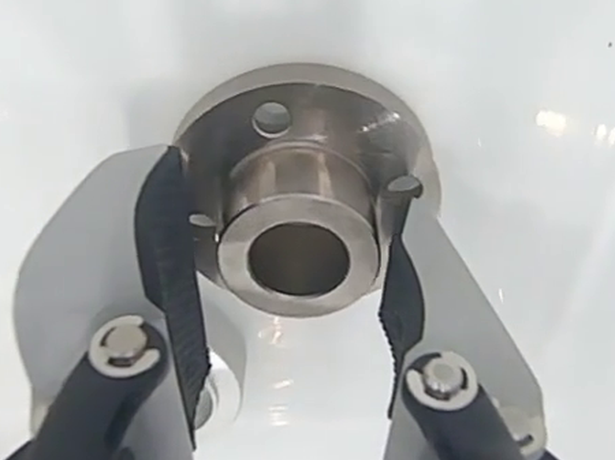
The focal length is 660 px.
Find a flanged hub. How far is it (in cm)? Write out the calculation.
Location: (308, 214)
Opposite edges: (231, 292), (354, 73)
Apparent size = √((354 − 231)² + (292 − 73)²) = 251 px
Physical size ≈ 4.8 cm
Distance from the camera = focal length × physical size / apparent size = 660 × 4.8 / 251 = 12.6 cm
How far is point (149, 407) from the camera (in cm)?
8.3
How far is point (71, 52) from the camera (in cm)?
12.0
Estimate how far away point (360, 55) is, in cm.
12.0
